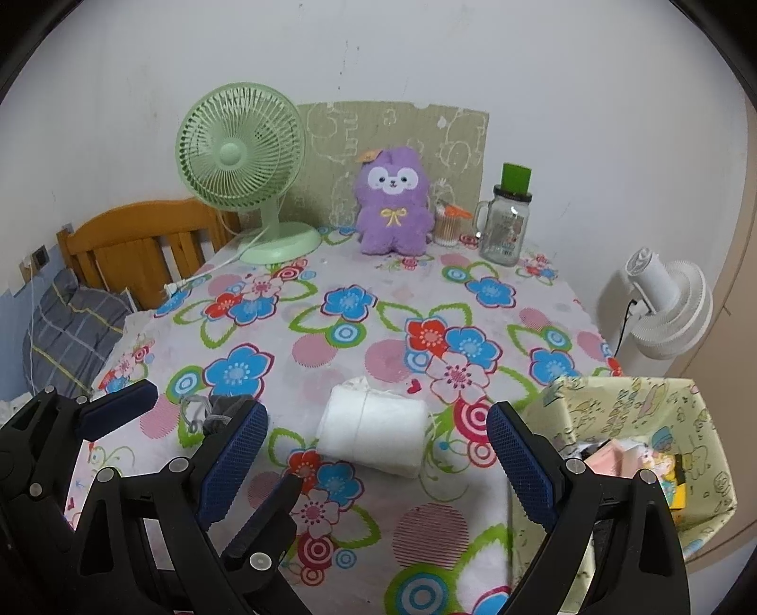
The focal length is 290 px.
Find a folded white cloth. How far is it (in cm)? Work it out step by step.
Pixel: (374, 438)
Opposite edges: (322, 414), (425, 436)
Size in the image = sqrt((425 - 322)^2 + (436 - 414)^2) = 105 px
Actual size: about 8.7 cm
Distance from the camera = focal length * actual size / size in the image = 290 * 8.7 / 105 = 24.0 cm
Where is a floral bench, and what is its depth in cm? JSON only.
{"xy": [369, 327], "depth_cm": 36.0}
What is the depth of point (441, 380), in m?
0.29
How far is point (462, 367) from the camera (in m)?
0.31
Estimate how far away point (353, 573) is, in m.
0.15
